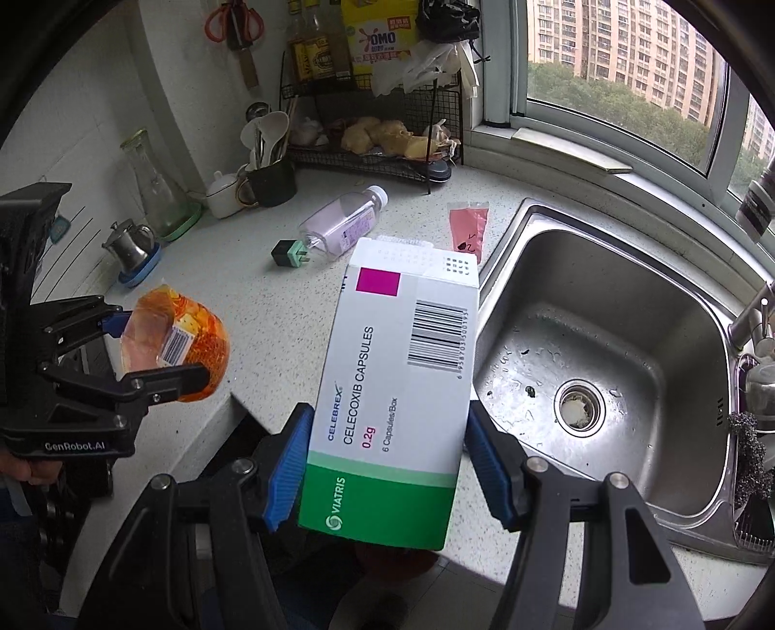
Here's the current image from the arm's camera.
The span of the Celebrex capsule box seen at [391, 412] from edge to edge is 5.3 cm.
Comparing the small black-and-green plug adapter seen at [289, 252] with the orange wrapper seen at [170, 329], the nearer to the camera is the orange wrapper.
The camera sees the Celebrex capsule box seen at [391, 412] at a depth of 10.0 cm.
